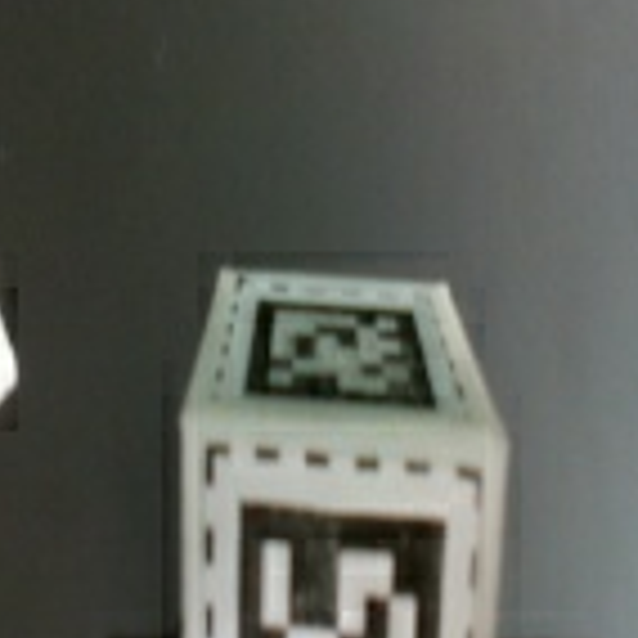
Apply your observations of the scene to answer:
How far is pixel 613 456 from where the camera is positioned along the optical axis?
0.205 m

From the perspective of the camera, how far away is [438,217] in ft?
0.637

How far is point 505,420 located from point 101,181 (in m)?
0.117

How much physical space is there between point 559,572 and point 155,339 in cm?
12.0

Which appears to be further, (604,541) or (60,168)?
(604,541)

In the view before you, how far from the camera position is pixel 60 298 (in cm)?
19.0

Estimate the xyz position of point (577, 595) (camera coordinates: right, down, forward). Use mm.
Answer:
(73, 44, 208)

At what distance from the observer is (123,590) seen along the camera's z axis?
0.200m

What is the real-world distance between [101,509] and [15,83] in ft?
0.227

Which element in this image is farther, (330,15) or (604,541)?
(604,541)

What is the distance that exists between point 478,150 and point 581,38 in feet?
0.101

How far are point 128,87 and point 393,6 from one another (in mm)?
71

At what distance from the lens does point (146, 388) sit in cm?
19.4

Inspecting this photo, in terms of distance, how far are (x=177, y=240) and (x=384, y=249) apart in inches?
2.21

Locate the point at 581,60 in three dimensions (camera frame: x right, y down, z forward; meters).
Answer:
(0.069, -0.038, 0.192)

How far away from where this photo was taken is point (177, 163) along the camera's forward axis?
0.617 feet

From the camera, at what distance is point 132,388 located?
0.194 metres

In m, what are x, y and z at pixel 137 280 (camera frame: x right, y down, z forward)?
(-0.050, -0.006, 0.191)

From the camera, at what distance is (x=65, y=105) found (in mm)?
185

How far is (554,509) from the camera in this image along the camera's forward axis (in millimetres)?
205

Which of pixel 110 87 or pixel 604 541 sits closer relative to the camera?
pixel 110 87
